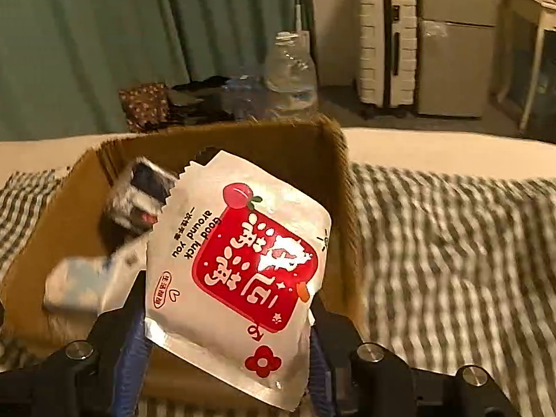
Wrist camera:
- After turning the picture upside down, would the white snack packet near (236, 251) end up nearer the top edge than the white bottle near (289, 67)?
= yes
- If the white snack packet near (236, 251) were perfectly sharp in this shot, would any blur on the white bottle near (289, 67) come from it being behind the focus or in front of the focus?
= behind the focus
